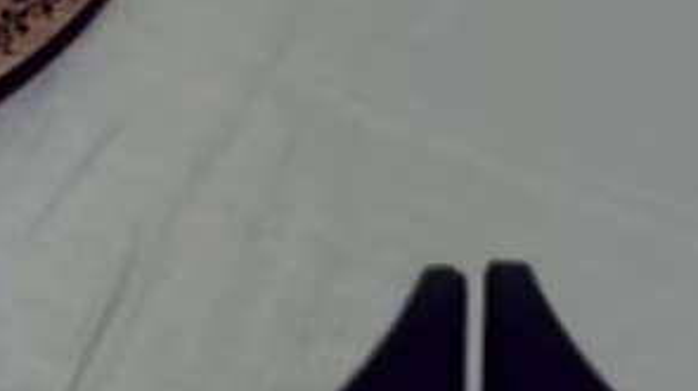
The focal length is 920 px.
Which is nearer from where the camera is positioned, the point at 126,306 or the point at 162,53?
the point at 126,306

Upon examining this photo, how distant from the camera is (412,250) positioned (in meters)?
0.31

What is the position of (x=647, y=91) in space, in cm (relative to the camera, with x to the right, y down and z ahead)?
(12.3, -4.3, 36.7)

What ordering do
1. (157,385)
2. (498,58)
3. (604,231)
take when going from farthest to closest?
1. (498,58)
2. (604,231)
3. (157,385)

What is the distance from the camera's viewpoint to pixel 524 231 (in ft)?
1.06

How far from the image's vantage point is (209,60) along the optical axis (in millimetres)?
356

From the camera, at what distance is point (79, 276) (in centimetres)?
29.5

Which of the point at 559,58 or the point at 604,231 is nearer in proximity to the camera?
the point at 604,231

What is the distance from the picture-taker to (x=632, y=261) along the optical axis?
318 millimetres

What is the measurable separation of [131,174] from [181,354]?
72 mm

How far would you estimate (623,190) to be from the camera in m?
0.34

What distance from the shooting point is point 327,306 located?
29.6 cm

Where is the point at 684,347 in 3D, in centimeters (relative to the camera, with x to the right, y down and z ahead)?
(11.3, 5.3, 29.8)

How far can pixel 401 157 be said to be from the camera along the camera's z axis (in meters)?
0.34

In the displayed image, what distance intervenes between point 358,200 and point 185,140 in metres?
0.07

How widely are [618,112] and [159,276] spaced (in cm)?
19.1

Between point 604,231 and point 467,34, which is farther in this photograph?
point 467,34

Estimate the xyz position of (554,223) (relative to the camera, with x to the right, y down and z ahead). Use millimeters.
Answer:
(74, 10, 325)

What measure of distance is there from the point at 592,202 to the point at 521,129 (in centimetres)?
4.1

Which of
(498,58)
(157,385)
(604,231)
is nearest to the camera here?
(157,385)

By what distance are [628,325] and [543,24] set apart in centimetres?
14.4

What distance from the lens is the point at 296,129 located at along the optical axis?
13.37 inches

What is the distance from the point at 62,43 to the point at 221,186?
3.69 inches
